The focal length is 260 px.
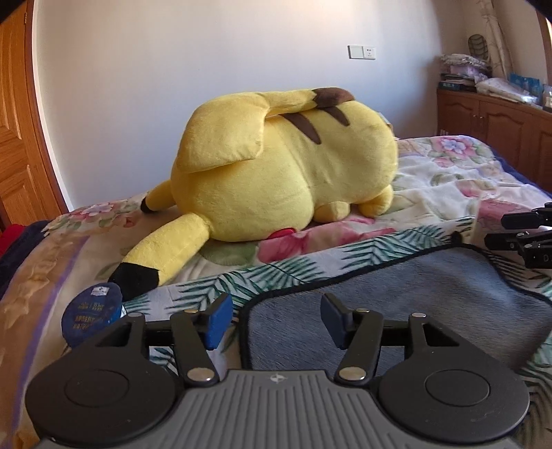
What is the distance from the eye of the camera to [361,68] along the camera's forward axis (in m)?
1.183

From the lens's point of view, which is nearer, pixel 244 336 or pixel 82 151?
pixel 244 336

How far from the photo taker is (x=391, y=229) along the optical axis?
1.196 feet

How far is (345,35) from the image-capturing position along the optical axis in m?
1.065

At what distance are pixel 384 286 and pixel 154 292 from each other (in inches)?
10.25

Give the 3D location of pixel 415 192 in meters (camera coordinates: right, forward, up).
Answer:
(0.276, 0.460, 0.094)

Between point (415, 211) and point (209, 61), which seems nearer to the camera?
point (415, 211)

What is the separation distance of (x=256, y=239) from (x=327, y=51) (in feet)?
4.261

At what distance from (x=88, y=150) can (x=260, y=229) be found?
4.630ft

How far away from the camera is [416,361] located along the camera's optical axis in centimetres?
6.1

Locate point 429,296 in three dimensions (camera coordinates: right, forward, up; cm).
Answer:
(14.7, 21.5, -5.6)

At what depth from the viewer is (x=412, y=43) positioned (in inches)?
43.21

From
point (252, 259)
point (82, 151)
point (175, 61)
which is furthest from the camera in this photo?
point (82, 151)

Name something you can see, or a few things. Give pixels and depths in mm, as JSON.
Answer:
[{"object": "dark blue round container", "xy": [93, 311], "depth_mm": 169}, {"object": "palm-leaf printed cloth", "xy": [293, 273], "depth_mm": 286}, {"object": "light switch", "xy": [361, 53], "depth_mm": 1129}, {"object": "floral blanket", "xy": [449, 180], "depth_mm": 514}, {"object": "big yellow plush toy", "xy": [283, 166], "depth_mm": 353}, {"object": "towel", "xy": [397, 304], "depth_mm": 216}]

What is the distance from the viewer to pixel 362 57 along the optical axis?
3.755 ft

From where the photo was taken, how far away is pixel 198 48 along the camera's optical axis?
996 millimetres

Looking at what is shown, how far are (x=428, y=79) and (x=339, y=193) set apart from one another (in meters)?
1.567

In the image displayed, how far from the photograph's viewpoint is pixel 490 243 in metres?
0.251
